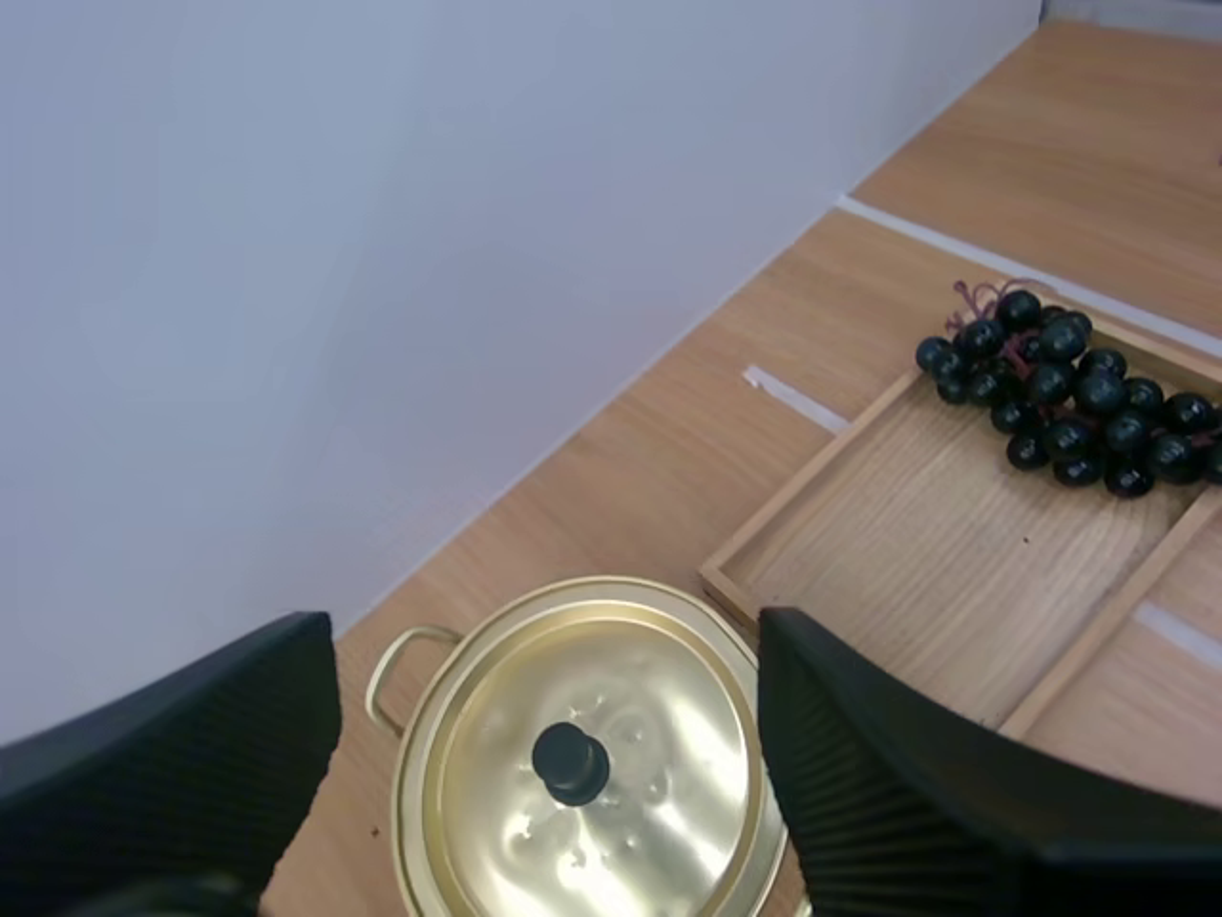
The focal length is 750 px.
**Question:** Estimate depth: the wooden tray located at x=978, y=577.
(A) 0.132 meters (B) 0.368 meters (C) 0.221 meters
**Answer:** B

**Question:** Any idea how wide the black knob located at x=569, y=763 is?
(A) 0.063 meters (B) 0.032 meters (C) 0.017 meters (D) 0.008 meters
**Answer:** B

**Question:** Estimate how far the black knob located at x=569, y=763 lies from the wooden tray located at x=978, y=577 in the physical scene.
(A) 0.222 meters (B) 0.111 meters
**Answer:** A

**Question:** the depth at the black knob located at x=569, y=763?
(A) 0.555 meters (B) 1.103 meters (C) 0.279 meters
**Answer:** C

